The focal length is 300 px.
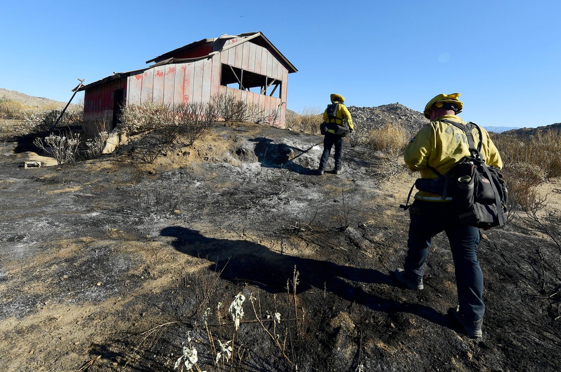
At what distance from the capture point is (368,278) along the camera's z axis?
10.4 ft

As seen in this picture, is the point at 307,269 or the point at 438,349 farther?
the point at 307,269

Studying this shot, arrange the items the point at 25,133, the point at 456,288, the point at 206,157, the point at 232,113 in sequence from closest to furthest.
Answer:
1. the point at 456,288
2. the point at 206,157
3. the point at 232,113
4. the point at 25,133

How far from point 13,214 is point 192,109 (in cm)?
557

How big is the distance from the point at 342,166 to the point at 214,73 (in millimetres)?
5935

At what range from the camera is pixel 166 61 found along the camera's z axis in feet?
30.5

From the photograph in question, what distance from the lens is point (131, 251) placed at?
3396 millimetres

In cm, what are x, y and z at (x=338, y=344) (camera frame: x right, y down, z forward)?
(44, 118, 221)

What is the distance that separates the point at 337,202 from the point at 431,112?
3.26 metres

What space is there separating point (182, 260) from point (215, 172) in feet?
13.4

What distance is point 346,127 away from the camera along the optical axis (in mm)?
7027

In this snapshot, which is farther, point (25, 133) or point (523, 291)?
point (25, 133)

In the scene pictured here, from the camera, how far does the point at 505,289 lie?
3084mm

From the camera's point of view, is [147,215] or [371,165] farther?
[371,165]

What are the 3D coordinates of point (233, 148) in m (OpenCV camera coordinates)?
(-1.27, -1.02, 8.06)

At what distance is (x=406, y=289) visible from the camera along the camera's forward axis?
9.77 ft

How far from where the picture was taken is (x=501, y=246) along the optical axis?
4117mm

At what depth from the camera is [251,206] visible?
5.43 meters

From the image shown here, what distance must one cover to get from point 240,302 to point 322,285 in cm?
161

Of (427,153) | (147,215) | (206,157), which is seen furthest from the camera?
(206,157)

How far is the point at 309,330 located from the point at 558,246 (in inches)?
134

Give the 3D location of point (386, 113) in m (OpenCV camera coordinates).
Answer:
(8.12, -5.57, 22.58)

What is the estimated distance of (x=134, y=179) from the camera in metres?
6.53
